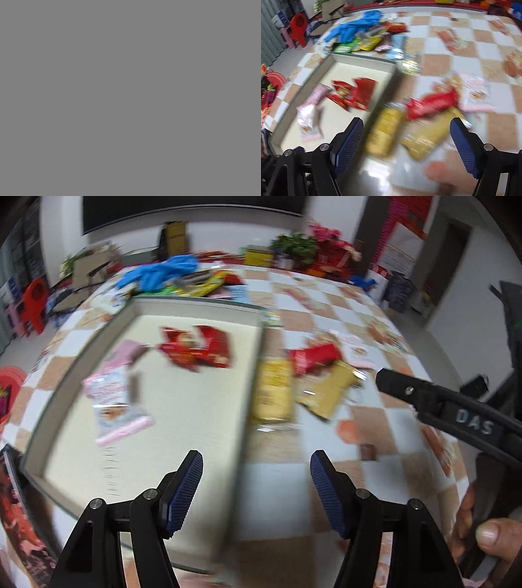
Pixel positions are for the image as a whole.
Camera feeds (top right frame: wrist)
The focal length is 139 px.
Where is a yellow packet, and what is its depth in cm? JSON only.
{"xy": [384, 132], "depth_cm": 18.4}
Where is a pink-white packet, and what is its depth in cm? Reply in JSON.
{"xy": [476, 93], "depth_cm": 20.2}
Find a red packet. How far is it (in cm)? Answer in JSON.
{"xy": [432, 101], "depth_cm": 20.6}
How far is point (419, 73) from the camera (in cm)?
27.0
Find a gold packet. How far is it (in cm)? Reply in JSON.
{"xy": [432, 135], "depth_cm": 17.6}
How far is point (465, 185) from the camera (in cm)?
13.5
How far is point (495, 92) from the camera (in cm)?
21.3
